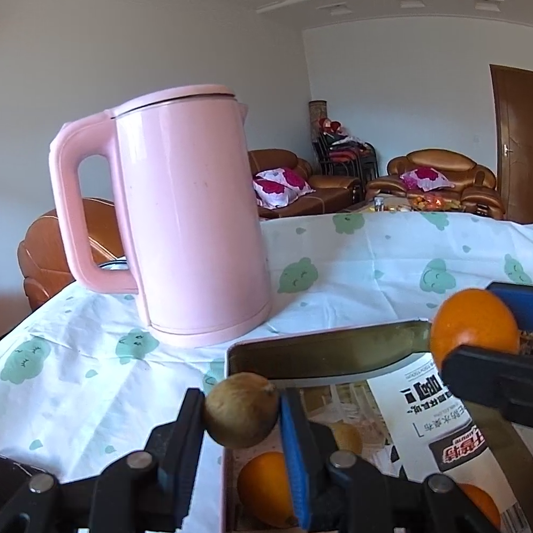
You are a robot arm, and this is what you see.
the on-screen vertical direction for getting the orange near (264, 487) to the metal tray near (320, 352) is up
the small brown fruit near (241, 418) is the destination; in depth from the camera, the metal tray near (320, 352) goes closer
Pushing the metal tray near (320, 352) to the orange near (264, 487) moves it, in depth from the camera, closer
